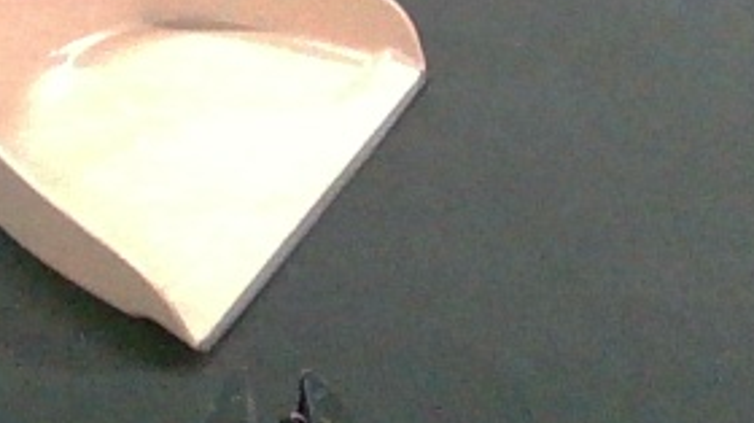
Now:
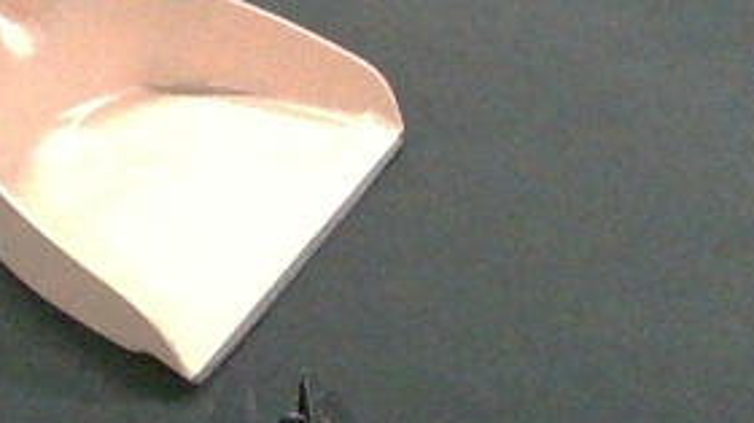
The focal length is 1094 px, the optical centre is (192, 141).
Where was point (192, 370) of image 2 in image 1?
[197, 336]
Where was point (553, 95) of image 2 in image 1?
[584, 30]
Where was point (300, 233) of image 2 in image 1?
[314, 181]
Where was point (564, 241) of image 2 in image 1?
[599, 189]
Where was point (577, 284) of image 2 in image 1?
[615, 237]
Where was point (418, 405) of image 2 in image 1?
[445, 373]
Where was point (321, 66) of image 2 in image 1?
out of view
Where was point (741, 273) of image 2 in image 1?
out of view
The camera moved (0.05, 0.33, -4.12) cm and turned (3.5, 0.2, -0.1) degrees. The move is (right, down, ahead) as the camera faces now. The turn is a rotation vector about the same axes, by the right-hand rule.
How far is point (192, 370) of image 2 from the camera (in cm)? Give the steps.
In image 1: (197, 336)
Lens distortion: small
Corrected for the turn = (197, 336) rotated by (-3.5, -0.2, 0.1) degrees = (193, 406)
Parallax in y = 406 - 370 = 36 px
Pixels from centre = 406 - 141 = 265 px
Depth = (focal length * move down - pixels from centre * move ahead) / parallax = (1094 * 0.33 - 265 * (-4.12)) / 36 = (361.02 - (-1091.8)) / 36 = 1452.82 / 36 = 40.4 cm
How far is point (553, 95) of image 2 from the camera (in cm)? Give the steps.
In image 1: (584, 30)
Lens distortion: small
Corrected for the turn = (584, 30) rotated by (-3.5, -0.2, 0.1) degrees = (578, 98)
Parallax in x = 578 - 553 = 25 px
Pixels from centre = 578 - 192 = 386 px
Depth = (focal length * move right - pixels from centre * move ahead) / parallax = (1094 * 0.05 - 386 * (-4.12)) / 25 = (54.7 - (-1590.32)) / 25 = 1645.02 / 25 = 65.8 cm
